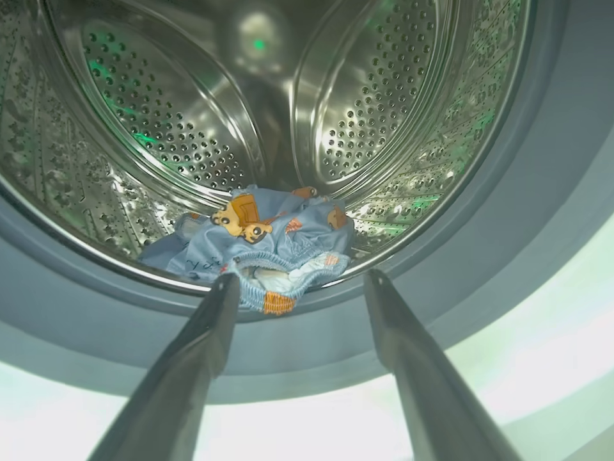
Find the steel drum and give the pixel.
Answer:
(157, 115)

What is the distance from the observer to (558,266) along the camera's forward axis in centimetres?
13.5

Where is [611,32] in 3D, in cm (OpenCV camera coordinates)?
(9.8, -6.4, 9.0)

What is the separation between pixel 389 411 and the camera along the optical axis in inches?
8.20

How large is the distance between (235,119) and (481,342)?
15.65 inches

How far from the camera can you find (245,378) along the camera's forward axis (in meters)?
0.179

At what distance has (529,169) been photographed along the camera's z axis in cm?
13.0

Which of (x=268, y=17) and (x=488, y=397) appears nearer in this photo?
(x=488, y=397)

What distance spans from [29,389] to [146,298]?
0.250 ft

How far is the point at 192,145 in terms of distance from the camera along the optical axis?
437 mm

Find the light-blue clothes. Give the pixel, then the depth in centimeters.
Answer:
[266,239], 27.0 centimeters

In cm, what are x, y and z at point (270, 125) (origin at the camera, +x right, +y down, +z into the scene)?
(-5.2, -15.0, 44.3)

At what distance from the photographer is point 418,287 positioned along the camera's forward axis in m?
0.174

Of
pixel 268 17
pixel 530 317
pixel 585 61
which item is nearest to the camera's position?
pixel 585 61

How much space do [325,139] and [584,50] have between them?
366mm

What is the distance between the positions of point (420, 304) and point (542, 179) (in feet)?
0.271

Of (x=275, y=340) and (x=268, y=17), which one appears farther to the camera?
(x=268, y=17)

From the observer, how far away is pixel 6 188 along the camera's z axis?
0.580 ft

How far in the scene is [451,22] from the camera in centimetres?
34.7
